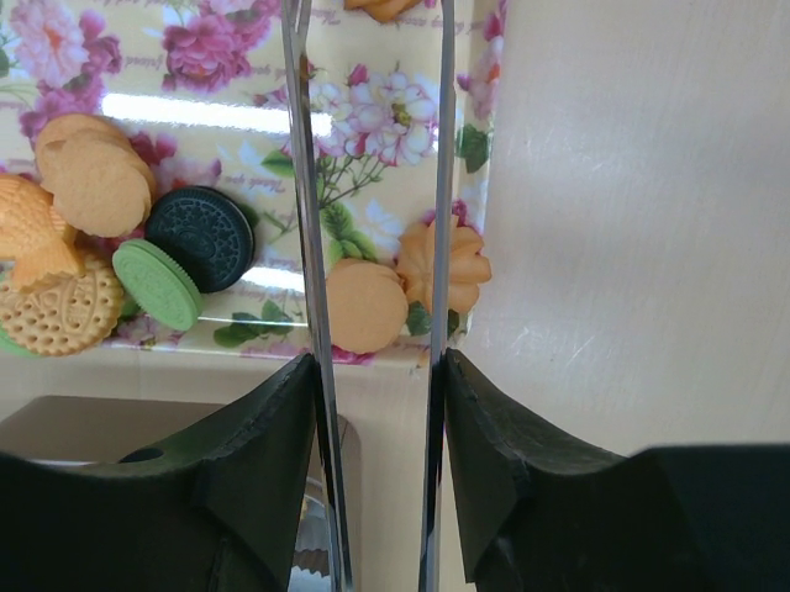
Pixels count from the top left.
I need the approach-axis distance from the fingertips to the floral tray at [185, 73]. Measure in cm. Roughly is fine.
12
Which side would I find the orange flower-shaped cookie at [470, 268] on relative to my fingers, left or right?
right
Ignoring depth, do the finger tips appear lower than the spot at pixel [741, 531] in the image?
no
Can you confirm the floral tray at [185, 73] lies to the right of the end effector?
no
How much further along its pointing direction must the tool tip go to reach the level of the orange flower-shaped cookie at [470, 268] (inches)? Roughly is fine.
2
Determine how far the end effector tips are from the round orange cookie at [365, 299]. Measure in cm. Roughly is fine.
6
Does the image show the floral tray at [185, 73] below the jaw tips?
no
